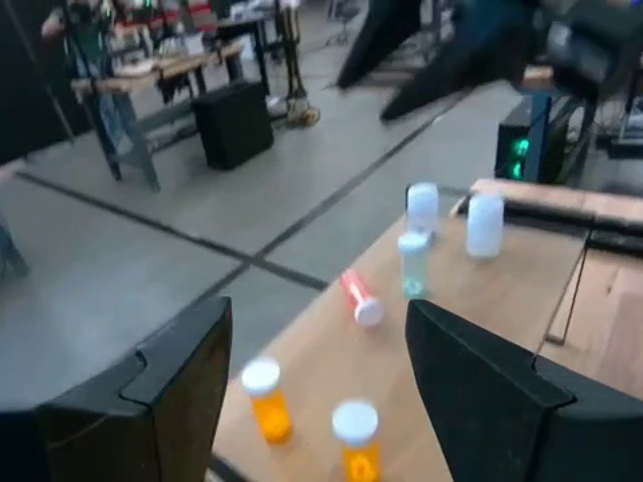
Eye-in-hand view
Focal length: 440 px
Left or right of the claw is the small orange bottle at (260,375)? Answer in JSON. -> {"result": "left"}
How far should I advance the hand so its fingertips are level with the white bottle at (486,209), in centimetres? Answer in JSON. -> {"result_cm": 31.8}
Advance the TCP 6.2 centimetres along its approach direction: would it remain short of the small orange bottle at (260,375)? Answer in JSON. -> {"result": true}
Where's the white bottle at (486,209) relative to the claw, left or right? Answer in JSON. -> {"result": "right"}
